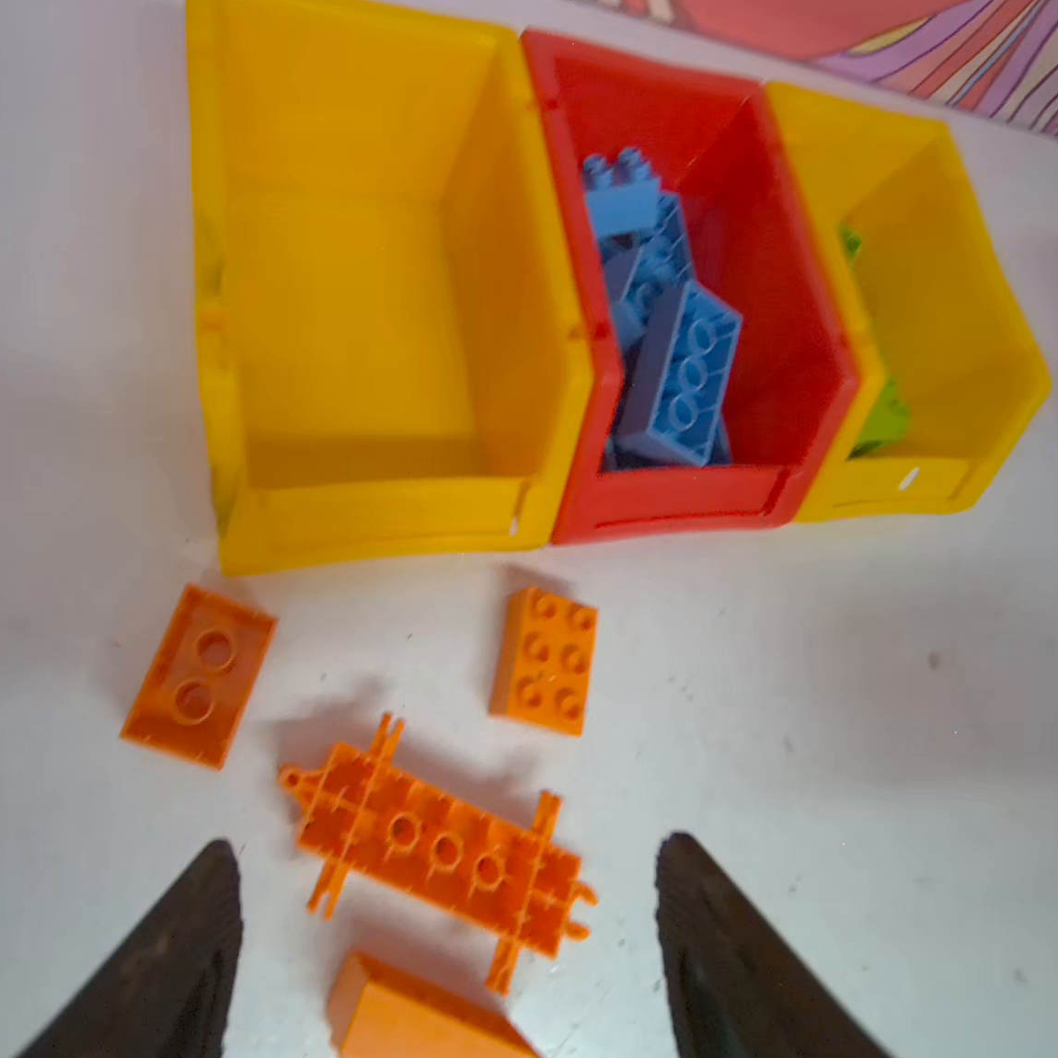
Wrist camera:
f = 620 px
The side of the image the small orange lego at (187, 712) must move toward to reach the orange brick at (408, 1034) is the right.
The vertical direction in the picture that takes the small orange lego at (187, 712) to the orange brick at (408, 1034) is down.
The horizontal direction the blue brick at (671, 420) must move in the image to reach the small orange lego at (187, 712) is left.
Vertical direction of the blue brick at (671, 420) from the small orange lego at (187, 712) in the frame: up
